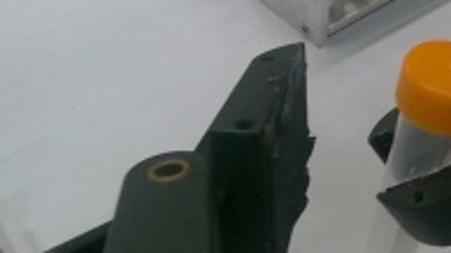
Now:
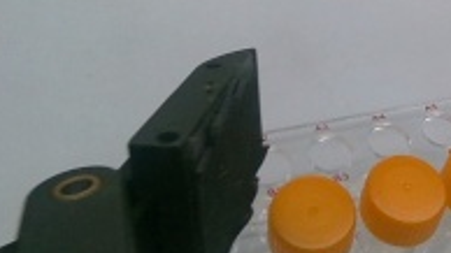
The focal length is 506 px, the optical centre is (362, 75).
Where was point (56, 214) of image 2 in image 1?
on the gripper
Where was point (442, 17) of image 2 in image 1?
[32, 33]
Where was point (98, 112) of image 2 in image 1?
out of view
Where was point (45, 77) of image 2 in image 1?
out of view
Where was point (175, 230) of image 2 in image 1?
on the gripper
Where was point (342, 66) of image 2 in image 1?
out of view
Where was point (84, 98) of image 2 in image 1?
out of view
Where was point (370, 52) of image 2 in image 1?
out of view
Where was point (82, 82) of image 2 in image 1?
out of view
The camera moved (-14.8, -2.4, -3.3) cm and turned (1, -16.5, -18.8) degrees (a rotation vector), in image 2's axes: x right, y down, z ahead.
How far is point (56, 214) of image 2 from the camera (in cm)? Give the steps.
Match in image 1: it moves with the camera, so can't triangulate
Depth by eye ≈ 6.2 cm
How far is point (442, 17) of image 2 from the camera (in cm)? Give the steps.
Match in image 1: (32, 33)
Lens distortion: small
With the camera's turn undone = (32, 33) rotated by (-1, 16.5, 18.8) degrees = (234, -23)
Parallax in x = 234 - 442 = -208 px
Pixels from centre = 234 - 362 = -128 px
Depth = (focal length * move right - pixels from centre * move ahead) / parallax = (506 * (-14.8) - (-128) * (-3.3)) / (-208) = (-7488.8 - 422.4) / (-208) = -7911.2 / (-208) = 38.0 cm
